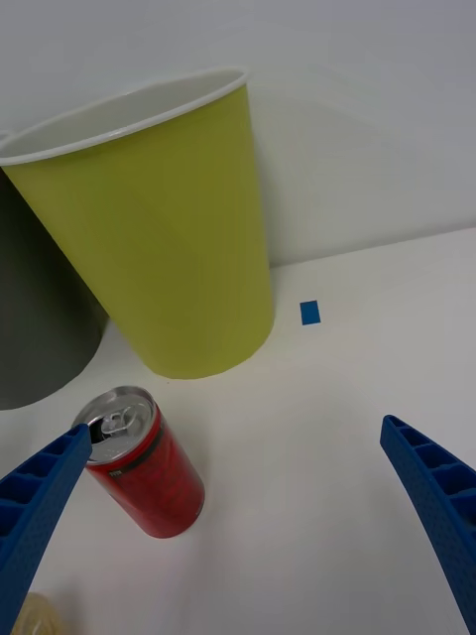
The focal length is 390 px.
Which way should the light green bin seen at (158, 229) be pushed to move it toward the nearest side edge of the photo, right or left?
A. right
B. left
B
Turning the photo upside down by flipping it top to bottom, on which side would the light green bin seen at (158, 229) appear, left or right?
A. right
B. left
B
